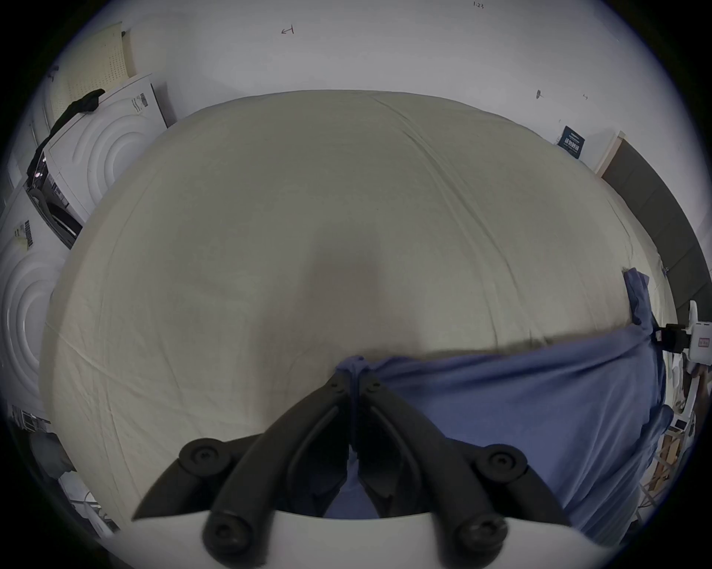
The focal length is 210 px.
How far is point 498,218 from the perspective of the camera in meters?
0.174

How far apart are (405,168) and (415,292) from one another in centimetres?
15.2

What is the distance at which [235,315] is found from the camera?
0.125 metres

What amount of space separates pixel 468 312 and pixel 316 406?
11.1 centimetres

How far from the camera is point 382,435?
0.223 feet

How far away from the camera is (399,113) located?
12.57 inches

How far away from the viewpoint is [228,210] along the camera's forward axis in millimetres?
173

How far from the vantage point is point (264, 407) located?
0.100 metres

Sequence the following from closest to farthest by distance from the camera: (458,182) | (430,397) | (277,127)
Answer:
(430,397), (458,182), (277,127)

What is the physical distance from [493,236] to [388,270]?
0.111 metres

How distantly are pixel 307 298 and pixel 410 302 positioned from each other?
66 mm

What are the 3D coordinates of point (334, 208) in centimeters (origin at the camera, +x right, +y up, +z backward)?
(-1.9, 6.5, -17.0)

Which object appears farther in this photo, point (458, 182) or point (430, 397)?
point (458, 182)

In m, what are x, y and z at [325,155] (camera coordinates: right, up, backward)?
(-0.037, 0.154, -0.216)

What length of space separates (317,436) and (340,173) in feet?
0.711

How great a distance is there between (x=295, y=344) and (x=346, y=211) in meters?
0.113

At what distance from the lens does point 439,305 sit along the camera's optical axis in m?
0.131

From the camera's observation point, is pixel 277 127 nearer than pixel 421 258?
No

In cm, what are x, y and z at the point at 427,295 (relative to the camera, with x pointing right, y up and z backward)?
(4.7, -0.7, -13.4)

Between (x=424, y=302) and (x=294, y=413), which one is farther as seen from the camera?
(x=424, y=302)

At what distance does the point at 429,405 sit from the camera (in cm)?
10.9

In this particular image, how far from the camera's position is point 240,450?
0.160ft

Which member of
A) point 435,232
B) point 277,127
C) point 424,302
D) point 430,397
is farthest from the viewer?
point 277,127
